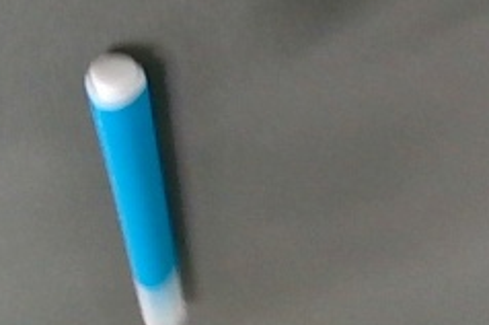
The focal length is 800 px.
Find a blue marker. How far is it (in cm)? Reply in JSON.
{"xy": [116, 79], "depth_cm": 19.1}
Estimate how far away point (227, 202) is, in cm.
24.3
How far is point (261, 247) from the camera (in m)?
0.26
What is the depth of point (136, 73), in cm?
19.4
